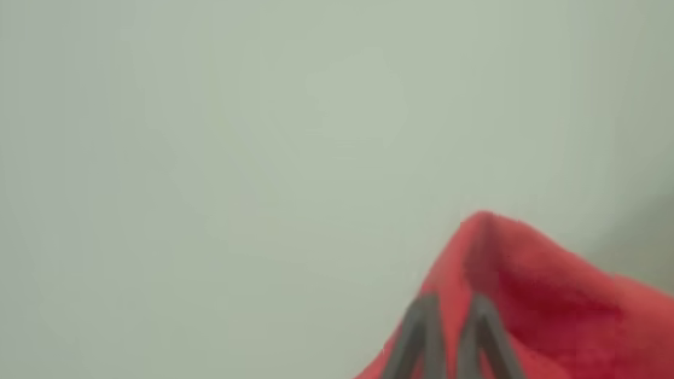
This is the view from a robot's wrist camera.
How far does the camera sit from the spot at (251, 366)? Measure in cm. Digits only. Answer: 62.1
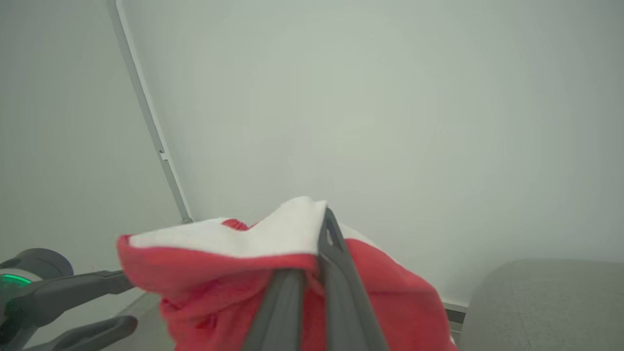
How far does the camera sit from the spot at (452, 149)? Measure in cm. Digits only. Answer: 47.9
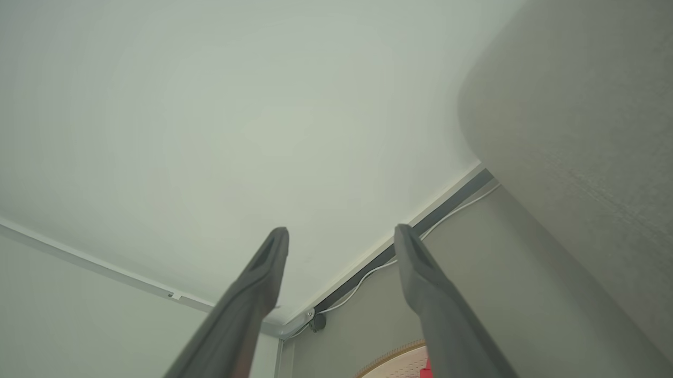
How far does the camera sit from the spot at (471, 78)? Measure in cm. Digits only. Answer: 40.6
